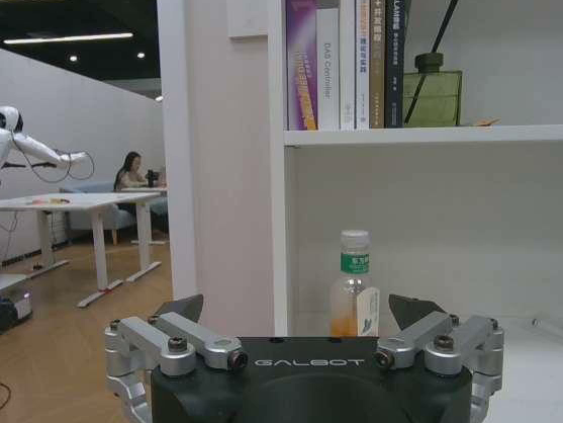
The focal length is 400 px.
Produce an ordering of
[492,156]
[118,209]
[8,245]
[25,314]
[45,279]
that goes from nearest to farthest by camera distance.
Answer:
[492,156], [25,314], [45,279], [8,245], [118,209]

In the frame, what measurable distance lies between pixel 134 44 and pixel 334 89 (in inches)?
268.69

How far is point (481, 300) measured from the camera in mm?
763

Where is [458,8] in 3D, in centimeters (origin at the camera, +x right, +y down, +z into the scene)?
(31.0, -35.6, 69.5)

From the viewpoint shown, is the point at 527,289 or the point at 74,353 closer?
the point at 527,289

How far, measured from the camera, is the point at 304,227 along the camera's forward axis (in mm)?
781

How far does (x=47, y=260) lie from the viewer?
3824 mm

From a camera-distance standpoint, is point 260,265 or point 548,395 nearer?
point 548,395

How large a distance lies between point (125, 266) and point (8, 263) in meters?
1.260

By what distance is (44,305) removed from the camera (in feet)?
9.666

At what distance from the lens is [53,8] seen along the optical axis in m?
6.197

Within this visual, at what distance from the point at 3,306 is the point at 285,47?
267.7 centimetres

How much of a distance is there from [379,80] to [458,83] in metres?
0.137

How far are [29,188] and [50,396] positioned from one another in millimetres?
3105

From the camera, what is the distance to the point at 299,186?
0.770 metres

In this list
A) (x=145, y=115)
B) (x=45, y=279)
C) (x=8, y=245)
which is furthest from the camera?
(x=145, y=115)

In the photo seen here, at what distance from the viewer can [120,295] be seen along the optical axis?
123.25 inches

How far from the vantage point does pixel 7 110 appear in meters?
2.715

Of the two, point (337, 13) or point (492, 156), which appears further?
point (492, 156)

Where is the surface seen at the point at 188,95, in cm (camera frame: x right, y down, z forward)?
(-18.2, -22.6, 77.4)

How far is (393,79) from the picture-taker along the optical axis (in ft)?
1.796

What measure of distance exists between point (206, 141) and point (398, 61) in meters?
0.400

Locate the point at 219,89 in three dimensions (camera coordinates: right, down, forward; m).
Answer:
(-0.120, -0.237, 0.771)
